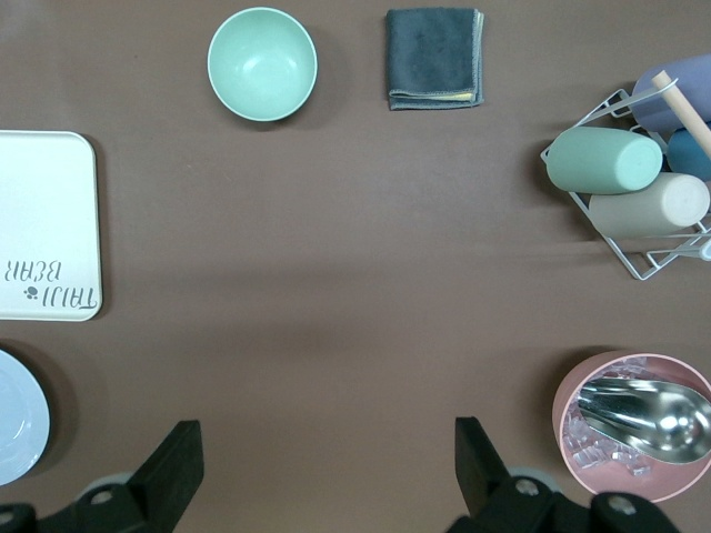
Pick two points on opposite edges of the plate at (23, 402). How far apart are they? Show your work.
Actual size ≈ 15.7 cm
Opposite edges: (24, 366), (24, 473)
Apparent size = 473 - 366 = 107 px
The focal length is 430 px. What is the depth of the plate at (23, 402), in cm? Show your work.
Distance = focal length × actual size / apparent size = 430 × 15.7 / 107 = 63.1 cm
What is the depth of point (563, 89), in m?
0.565
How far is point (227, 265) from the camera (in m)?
0.606
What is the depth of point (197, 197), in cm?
59.6
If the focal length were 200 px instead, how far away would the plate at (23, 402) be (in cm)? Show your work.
Distance = focal length × actual size / apparent size = 200 × 15.7 / 107 = 29.3 cm
